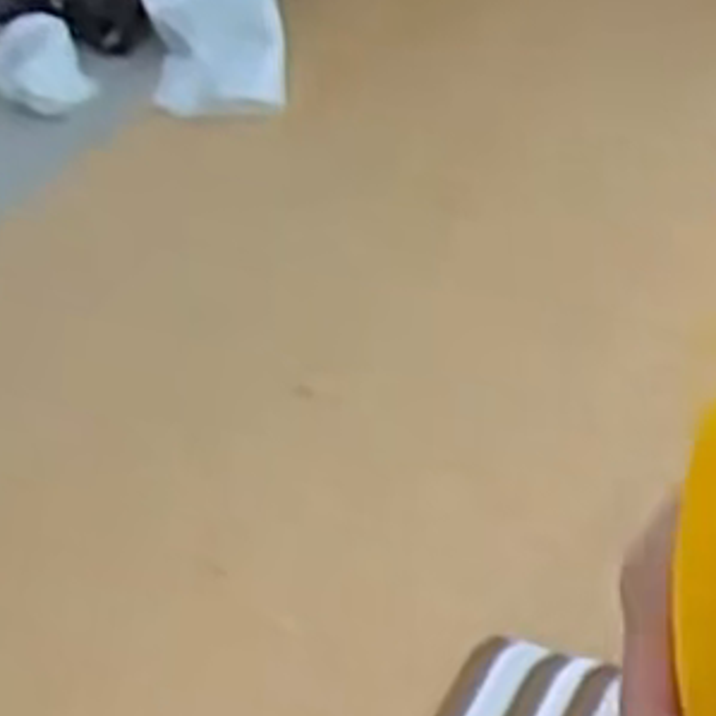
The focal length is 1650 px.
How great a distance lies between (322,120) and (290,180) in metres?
0.044

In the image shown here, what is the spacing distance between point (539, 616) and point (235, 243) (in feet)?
0.800

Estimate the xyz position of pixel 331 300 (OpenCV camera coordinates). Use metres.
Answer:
(-0.010, -0.023, 0.673)

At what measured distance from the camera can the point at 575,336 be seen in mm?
646

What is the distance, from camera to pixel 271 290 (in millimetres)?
690

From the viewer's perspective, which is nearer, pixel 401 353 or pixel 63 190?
pixel 401 353

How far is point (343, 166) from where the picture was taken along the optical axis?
2.403 feet

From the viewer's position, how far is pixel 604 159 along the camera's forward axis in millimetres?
714

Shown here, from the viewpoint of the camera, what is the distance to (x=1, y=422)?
70.7 cm

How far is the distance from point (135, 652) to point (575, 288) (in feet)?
0.717

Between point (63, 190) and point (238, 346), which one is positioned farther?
point (63, 190)

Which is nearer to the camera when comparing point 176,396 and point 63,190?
point 176,396

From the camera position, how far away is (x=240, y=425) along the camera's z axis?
65.1 cm

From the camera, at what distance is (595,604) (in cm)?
54.5

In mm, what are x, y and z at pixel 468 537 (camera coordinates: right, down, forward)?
(39, 62, 580)

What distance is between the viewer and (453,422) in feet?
2.051

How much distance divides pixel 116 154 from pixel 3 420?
0.160 meters

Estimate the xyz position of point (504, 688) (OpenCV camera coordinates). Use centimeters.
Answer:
(4.6, 10.3, 52.9)

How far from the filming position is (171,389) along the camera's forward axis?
0.680 m

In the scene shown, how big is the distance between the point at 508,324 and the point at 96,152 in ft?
0.839

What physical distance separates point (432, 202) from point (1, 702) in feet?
0.865
